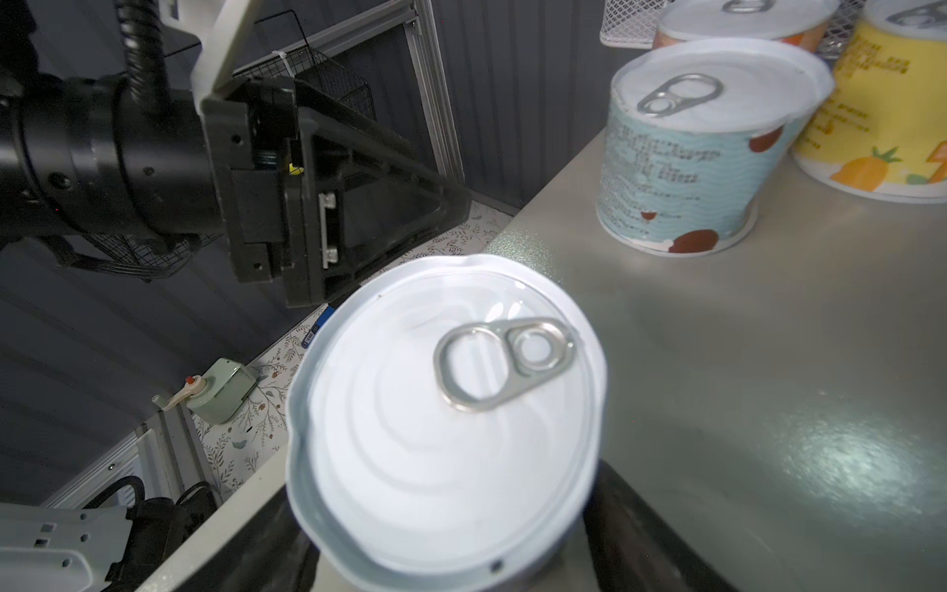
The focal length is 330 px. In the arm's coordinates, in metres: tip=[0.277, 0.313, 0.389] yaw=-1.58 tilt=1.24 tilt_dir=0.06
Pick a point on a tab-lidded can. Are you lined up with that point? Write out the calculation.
Tab-lidded can: at (711, 107)
Going straight down, the gripper lands at: (452, 478)
Error right in the image ≈ 0.109 m
Error up in the image ≈ 0.106 m
Image right, in the arm's axes = (cos(yaw), sin(yaw)) = (cos(-1.58), sin(-1.58)) = (-0.009, -1.000)
Image up, in the arm's axes = (-sin(yaw), cos(yaw)) = (1.000, -0.009)
Move = error right × image right + error up × image up = 0.109 × (-0.009, -1.000) + 0.106 × (1.000, -0.009) = (0.105, -0.110) m
Goal = tip + move = (0.277, 0.313) + (0.105, -0.110) = (0.382, 0.203) m
Length of the move = √(0.105² + (-0.110)²) = 0.152 m
Lined up (within 0.02 m)? 0.152 ≥ 0.02, so no
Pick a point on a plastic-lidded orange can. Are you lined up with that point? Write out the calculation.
Plastic-lidded orange can: at (790, 21)
Going straight down, the gripper lands at: (452, 478)
Error right in the image ≈ 0.169 m
Error up in the image ≈ 0.161 m
Image right, in the arm's axes = (cos(yaw), sin(yaw)) = (cos(-1.58), sin(-1.58)) = (-0.009, -1.000)
Image up, in the arm's axes = (-sin(yaw), cos(yaw)) = (1.000, -0.009)
Move = error right × image right + error up × image up = 0.169 × (-0.009, -1.000) + 0.161 × (1.000, -0.009) = (0.159, -0.170) m
Goal = tip + move = (0.277, 0.313) + (0.159, -0.170) = (0.436, 0.143) m
Length of the move = √(0.159² + (-0.170)²) = 0.233 m
Lined up (within 0.02 m)? 0.233 ≥ 0.02, so no
